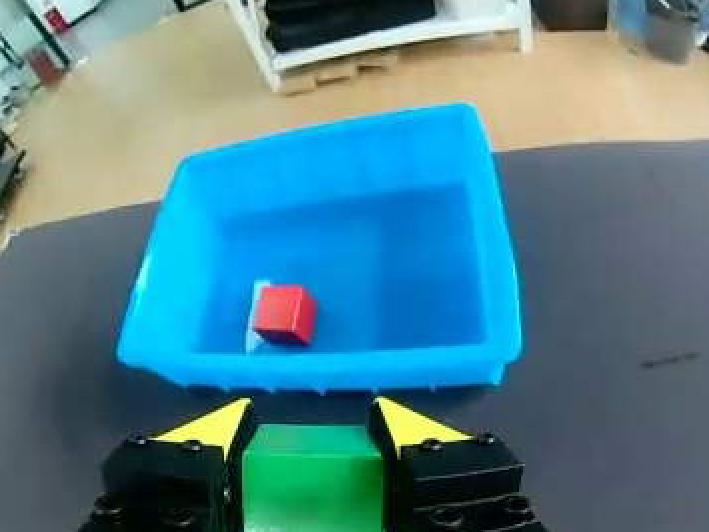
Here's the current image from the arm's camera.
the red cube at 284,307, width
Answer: Just about 0.038 m.
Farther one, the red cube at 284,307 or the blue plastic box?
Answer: I think the blue plastic box.
